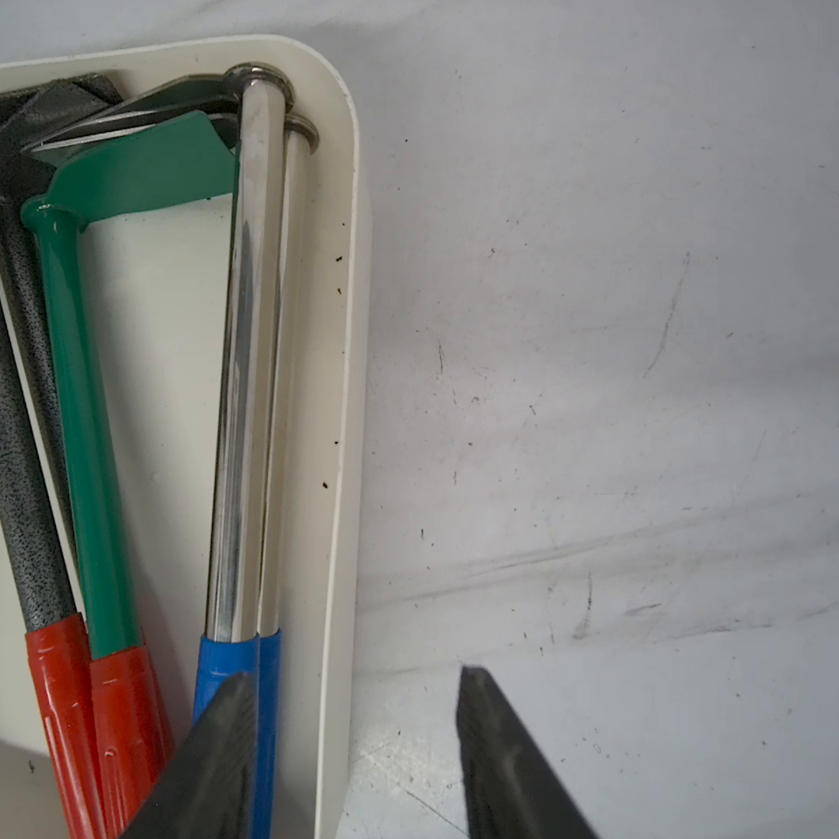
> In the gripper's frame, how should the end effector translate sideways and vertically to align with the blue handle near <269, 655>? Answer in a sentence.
It's 4.2 cm to the left and 12.1 cm down in the gripper's frame.
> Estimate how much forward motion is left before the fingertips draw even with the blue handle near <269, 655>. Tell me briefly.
Something like 10.9 cm.
